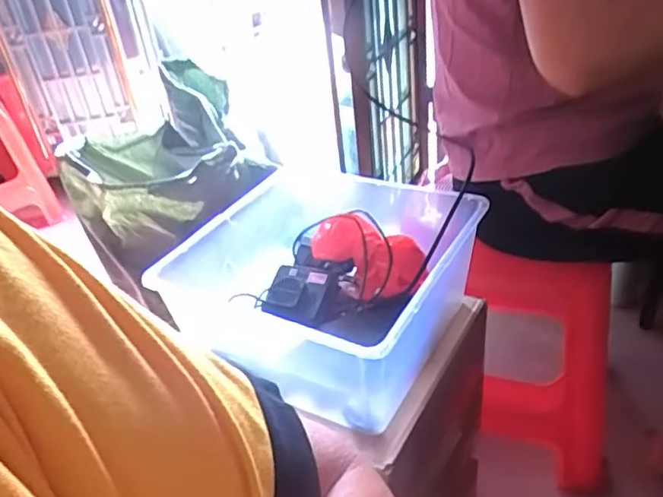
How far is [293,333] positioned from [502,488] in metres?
0.739

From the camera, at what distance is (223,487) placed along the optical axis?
220 mm

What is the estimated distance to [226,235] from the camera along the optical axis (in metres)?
0.762

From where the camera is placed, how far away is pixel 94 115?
2062mm

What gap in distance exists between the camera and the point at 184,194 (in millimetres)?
1082

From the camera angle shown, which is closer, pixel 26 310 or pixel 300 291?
pixel 26 310

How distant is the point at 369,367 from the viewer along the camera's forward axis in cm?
54.1

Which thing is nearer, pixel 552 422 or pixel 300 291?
pixel 300 291

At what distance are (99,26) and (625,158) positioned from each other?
1.657 meters

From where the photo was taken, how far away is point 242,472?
228mm

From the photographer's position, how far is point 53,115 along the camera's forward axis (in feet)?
6.714

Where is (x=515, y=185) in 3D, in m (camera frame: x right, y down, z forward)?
(0.227, -0.078, 0.743)

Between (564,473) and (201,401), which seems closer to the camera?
(201,401)

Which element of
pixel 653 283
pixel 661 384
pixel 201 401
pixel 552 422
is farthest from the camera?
pixel 653 283

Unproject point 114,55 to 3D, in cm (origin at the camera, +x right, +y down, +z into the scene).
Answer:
(-69.8, -62.2, 194.0)

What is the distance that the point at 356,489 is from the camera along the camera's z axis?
26.9 centimetres

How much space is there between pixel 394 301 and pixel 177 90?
0.682 metres

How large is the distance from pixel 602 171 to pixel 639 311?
857mm

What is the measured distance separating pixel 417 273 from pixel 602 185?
0.247 metres

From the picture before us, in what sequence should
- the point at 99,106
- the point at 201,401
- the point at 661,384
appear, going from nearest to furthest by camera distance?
the point at 201,401
the point at 661,384
the point at 99,106

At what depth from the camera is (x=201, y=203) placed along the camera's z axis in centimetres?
108.9

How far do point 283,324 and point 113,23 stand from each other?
5.400ft

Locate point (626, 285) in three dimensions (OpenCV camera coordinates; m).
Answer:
(0.690, 0.086, 1.411)
